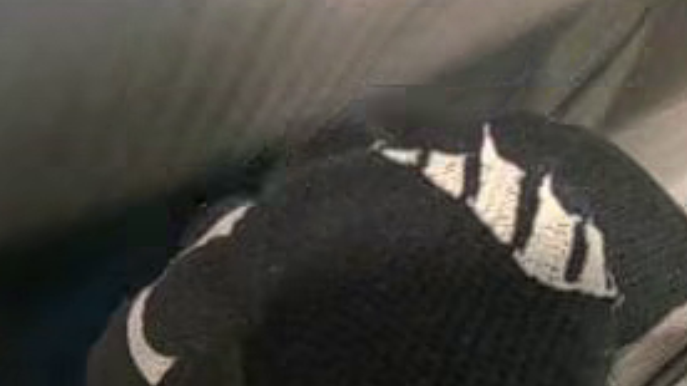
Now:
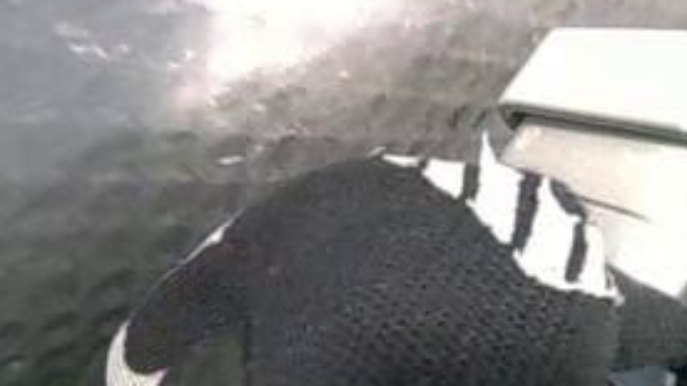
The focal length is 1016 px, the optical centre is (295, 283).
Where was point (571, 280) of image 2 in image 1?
on the gripper
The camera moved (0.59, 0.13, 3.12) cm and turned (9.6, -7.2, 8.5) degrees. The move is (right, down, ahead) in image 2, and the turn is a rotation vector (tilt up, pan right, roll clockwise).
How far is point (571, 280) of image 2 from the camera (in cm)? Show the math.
In image 1: it moves with the camera, so can't triangulate
Depth by eye ≈ 7.2 cm
